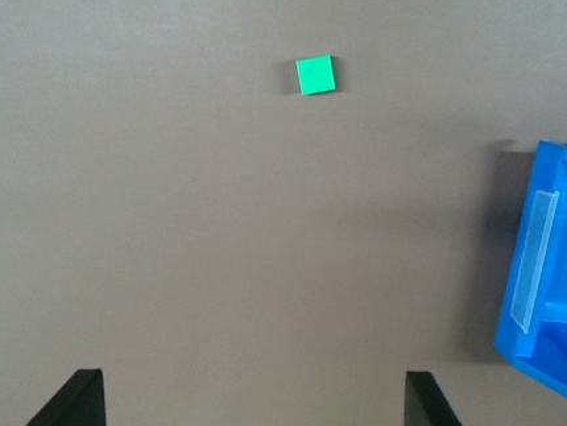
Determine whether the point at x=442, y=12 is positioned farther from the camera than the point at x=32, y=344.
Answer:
no
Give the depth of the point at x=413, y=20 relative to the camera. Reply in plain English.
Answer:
From the viewpoint of this photo, the point at x=413, y=20 is 0.505m away.
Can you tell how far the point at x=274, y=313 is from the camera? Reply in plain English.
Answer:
From the viewpoint of this photo, the point at x=274, y=313 is 0.606m away.
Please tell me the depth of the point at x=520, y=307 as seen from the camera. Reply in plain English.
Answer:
The distance from the camera to the point at x=520, y=307 comes out to 0.524m.
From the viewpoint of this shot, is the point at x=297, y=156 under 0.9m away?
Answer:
yes
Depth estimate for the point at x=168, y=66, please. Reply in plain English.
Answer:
From where the picture was taken, the point at x=168, y=66 is about 0.533m away.
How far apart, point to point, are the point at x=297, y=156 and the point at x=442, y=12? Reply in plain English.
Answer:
The distance from the point at x=297, y=156 to the point at x=442, y=12 is 0.204m.
